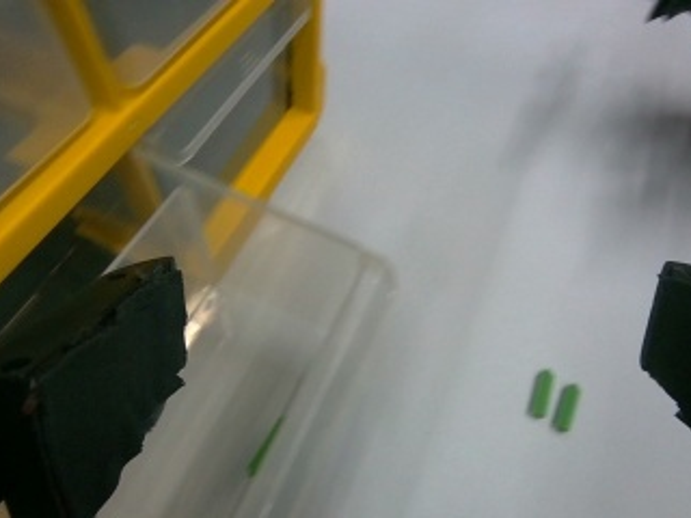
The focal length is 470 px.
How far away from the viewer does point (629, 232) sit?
11.54 inches

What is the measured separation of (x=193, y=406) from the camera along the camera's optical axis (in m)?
0.219

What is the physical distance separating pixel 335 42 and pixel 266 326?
237 mm

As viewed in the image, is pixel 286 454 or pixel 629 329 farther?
pixel 629 329

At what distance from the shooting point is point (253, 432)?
0.215m

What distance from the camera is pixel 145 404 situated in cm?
7.7

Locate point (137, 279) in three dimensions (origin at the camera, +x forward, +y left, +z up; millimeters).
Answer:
(79, 35, -3)

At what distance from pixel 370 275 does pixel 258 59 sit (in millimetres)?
113

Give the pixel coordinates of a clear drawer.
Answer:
[268, 324]

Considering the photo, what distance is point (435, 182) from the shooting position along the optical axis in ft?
0.982

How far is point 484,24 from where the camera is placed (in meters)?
0.391

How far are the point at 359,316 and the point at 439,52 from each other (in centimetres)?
30.0

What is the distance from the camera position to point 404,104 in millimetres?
333

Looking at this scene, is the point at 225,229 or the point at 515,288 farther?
the point at 515,288

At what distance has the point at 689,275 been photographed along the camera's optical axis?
0.076 metres

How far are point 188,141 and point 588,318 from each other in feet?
0.745

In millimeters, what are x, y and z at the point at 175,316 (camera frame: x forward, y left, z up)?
(86, 31, -10)

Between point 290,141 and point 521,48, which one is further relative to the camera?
point 521,48
